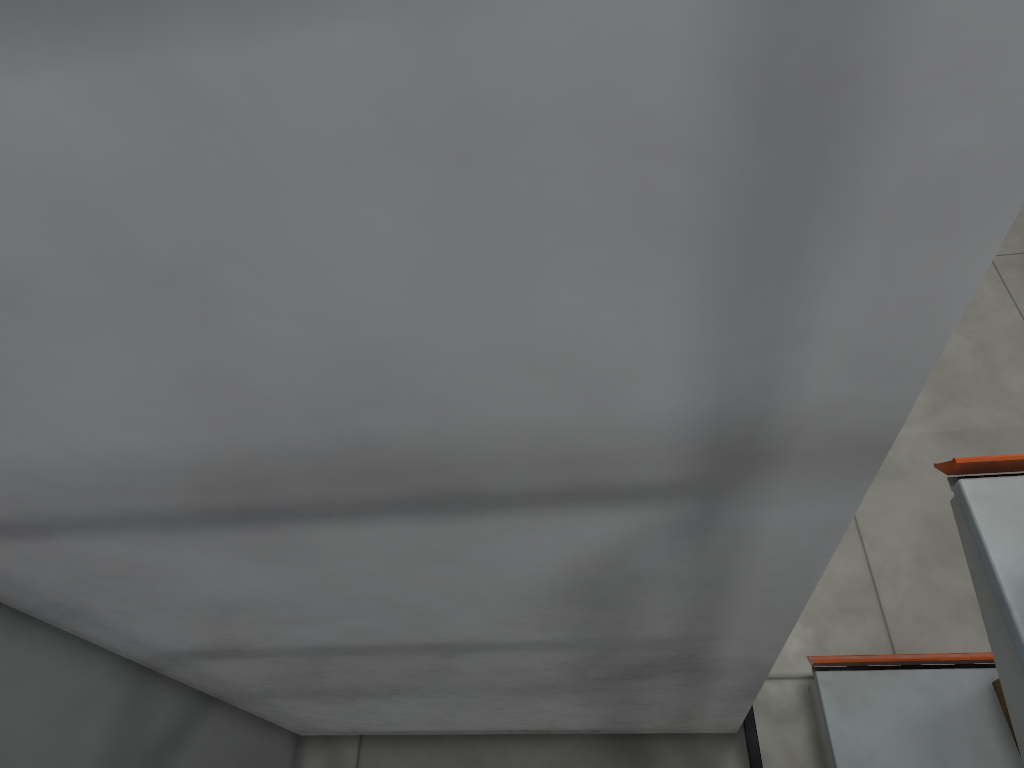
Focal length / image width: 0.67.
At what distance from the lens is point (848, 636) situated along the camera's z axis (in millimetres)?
1564

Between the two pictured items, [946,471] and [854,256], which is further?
[946,471]

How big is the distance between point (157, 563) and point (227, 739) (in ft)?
2.56

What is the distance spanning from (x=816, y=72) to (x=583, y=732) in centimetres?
151.9

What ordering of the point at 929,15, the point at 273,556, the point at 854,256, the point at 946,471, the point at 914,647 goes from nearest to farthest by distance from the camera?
1. the point at 929,15
2. the point at 854,256
3. the point at 273,556
4. the point at 946,471
5. the point at 914,647

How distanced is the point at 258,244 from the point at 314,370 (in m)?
0.11

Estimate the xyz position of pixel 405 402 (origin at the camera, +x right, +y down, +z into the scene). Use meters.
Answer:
(-0.076, 0.013, 0.494)

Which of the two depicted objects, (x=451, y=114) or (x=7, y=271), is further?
(x=7, y=271)

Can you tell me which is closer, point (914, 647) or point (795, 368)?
point (795, 368)

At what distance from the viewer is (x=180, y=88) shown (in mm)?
301

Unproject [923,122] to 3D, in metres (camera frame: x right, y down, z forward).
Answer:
(0.182, -0.115, 0.307)

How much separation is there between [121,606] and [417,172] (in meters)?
0.80

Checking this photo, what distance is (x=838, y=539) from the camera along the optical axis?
668mm

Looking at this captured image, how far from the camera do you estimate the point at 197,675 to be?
1168 millimetres

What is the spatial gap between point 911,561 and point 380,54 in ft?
5.79

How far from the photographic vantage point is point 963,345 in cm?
195.4

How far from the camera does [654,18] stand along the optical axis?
0.27m

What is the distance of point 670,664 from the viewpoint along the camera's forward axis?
104.9cm

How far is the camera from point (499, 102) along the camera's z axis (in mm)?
304

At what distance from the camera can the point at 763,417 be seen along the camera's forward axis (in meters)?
0.50

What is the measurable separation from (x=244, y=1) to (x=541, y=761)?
1589 mm

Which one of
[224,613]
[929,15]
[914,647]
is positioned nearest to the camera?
[929,15]

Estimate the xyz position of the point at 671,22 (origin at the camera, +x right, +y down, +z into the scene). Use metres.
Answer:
(0.063, -0.142, 0.274)
